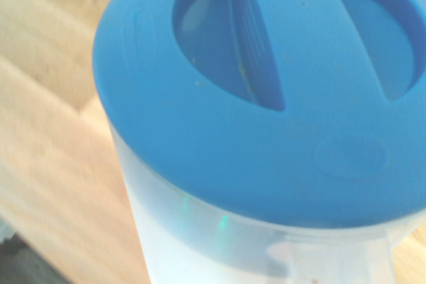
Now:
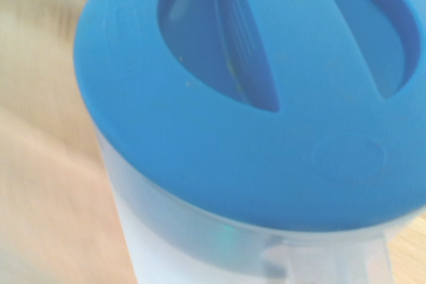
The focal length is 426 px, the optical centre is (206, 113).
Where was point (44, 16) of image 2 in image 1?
out of view
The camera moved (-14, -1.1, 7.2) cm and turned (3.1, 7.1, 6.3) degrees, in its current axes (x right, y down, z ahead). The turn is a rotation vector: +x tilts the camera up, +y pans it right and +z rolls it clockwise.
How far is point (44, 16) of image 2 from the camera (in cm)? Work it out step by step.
Same point in image 1: out of view, so can't triangulate
Depth ≈ 51.4 cm
